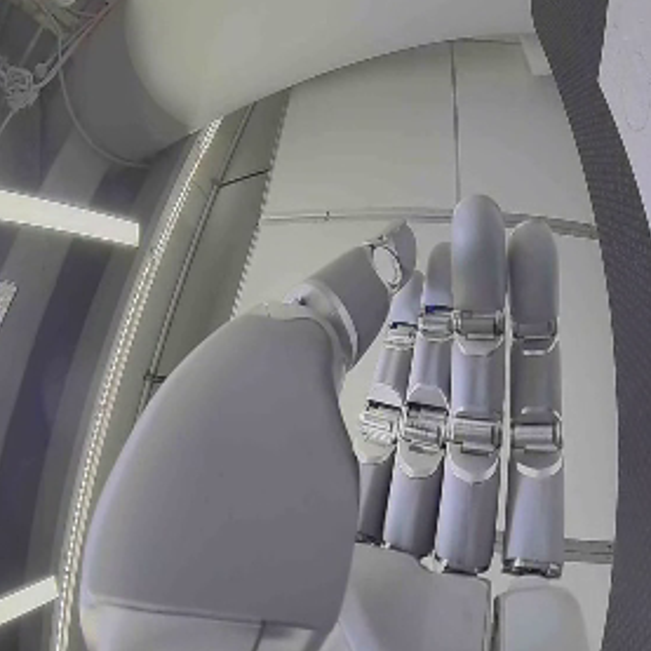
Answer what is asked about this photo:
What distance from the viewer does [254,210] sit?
1.63 meters

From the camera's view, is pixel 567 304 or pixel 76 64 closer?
pixel 567 304

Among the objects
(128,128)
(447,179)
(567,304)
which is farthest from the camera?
(128,128)

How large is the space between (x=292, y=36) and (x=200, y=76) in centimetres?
50.6

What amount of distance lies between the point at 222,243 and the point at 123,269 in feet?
1.78

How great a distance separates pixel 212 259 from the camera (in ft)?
5.56

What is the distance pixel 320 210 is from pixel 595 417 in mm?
1208

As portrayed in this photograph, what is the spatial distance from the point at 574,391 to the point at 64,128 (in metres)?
2.61

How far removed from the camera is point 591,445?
74.2cm

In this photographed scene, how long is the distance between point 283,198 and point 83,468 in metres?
1.38

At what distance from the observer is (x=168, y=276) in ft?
5.47

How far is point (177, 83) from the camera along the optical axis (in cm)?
136.8

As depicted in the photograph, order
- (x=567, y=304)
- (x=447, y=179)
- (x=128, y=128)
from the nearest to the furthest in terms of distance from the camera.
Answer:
(x=567, y=304) < (x=447, y=179) < (x=128, y=128)

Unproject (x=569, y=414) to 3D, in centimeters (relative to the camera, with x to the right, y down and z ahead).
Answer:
(74.3, 20.2, 79.4)

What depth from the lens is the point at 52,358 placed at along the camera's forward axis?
4.390ft

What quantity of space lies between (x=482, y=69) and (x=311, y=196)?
0.98 meters

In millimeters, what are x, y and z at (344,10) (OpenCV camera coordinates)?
(71, -950, 1005)

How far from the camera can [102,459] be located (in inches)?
50.08

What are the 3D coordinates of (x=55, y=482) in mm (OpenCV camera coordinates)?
(-1357, 601, 1186)

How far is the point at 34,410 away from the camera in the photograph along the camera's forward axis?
1229mm

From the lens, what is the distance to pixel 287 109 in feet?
5.58

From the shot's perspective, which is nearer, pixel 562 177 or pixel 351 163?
pixel 562 177
